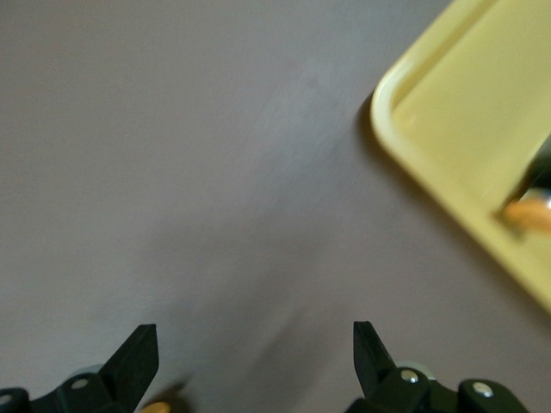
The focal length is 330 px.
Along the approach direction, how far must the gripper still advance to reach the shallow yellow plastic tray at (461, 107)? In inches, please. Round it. 4 in
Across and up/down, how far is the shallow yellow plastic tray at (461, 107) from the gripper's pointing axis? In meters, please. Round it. 0.16 m right and 0.13 m up
